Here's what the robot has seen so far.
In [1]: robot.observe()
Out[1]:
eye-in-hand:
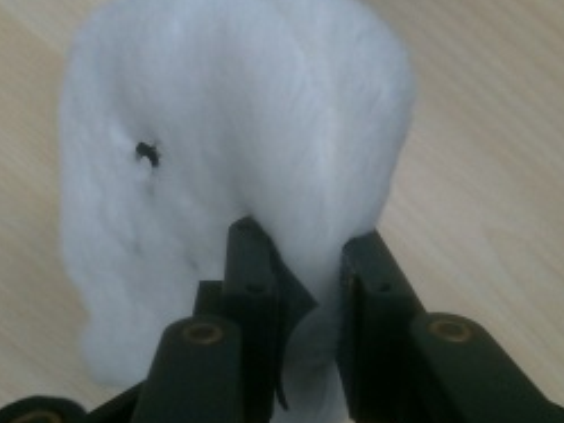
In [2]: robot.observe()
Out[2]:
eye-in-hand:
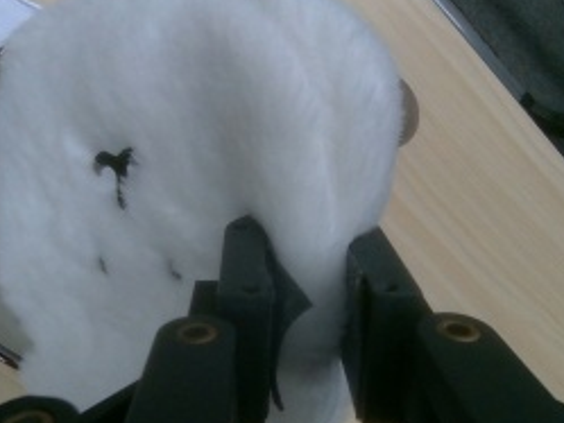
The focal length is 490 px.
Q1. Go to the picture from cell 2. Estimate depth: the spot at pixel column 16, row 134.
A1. Roughly 0.131 metres from the viewpoint.

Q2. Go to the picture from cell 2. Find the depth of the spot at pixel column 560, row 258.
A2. Maybe 0.363 metres.

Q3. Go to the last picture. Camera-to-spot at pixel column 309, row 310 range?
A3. I'd estimate 0.093 metres.

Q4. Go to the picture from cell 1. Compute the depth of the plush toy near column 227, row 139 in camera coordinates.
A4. Roughly 0.100 metres from the viewpoint.

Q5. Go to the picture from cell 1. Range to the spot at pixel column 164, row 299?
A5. Around 0.154 metres.

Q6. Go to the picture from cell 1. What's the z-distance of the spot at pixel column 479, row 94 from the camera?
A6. 0.239 metres, roughly.

